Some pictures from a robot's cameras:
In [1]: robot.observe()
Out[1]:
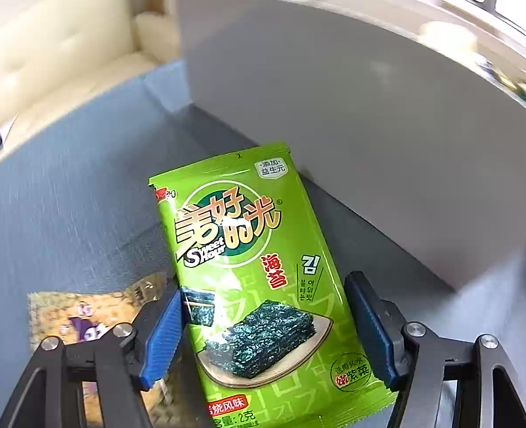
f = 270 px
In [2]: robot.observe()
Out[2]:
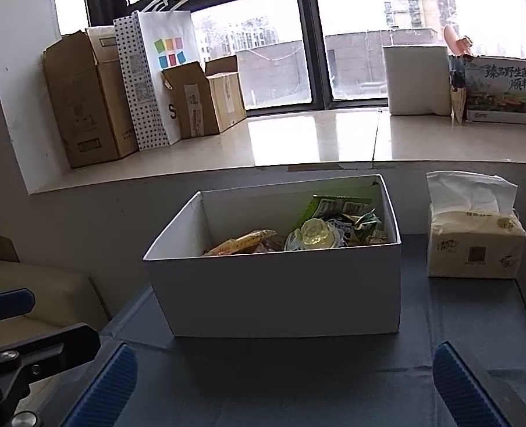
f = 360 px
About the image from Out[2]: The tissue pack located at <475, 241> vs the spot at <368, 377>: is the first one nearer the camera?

nope

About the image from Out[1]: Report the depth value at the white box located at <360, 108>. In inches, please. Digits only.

4.5

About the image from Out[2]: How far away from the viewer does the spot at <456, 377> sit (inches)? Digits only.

3.4

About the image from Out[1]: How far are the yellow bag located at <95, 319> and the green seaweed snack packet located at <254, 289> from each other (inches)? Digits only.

3.5

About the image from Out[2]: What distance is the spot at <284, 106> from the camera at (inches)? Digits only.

44.5

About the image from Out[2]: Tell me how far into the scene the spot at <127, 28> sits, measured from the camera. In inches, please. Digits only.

32.8

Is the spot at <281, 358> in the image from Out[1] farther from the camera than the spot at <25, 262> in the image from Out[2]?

nope

